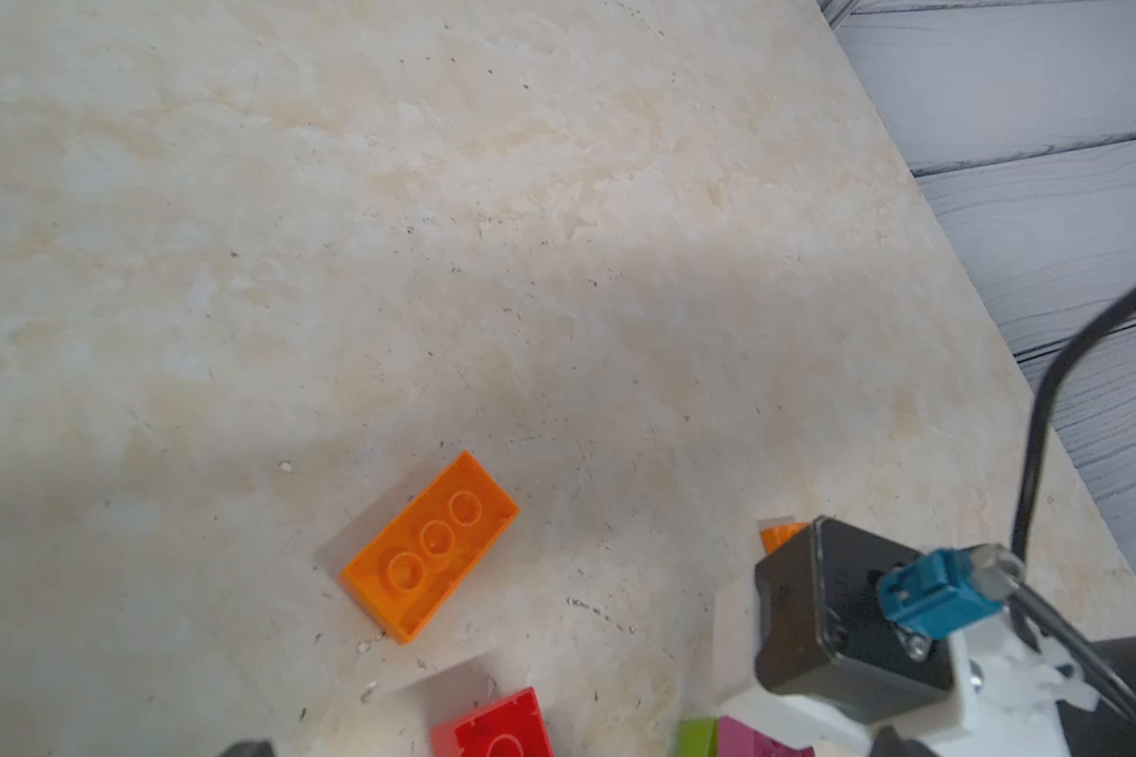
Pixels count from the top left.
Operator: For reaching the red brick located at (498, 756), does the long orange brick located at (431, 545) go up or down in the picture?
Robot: Down
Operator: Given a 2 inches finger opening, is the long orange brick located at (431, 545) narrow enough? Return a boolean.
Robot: True
